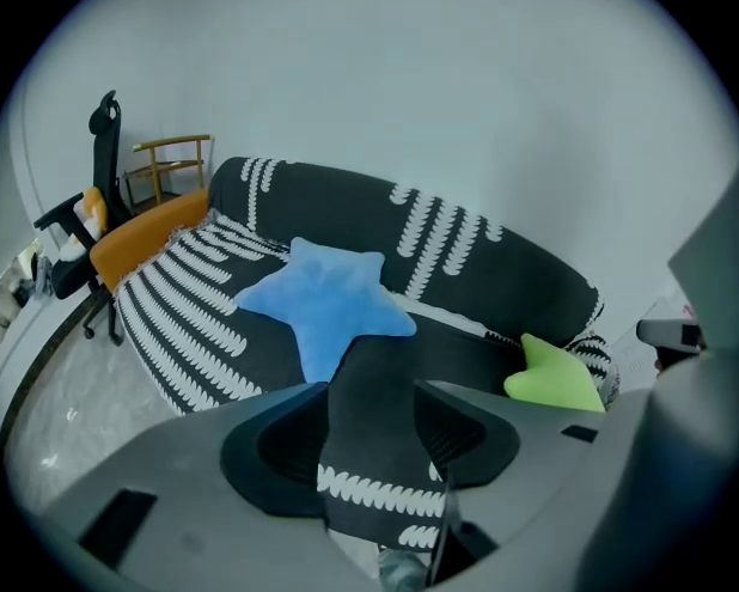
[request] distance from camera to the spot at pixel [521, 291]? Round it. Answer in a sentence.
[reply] The spot at pixel [521, 291] sits 0.40 meters from the camera.
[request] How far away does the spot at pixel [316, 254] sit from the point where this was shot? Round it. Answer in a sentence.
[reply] The range from the camera to the spot at pixel [316, 254] is 0.35 meters.
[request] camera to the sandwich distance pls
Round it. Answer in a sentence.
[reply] I'd need a view that shows the sandwich, and this one doesn't.
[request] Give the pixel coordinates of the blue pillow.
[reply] [329, 301]
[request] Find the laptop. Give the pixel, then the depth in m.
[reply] I can't find the laptop in this picture.
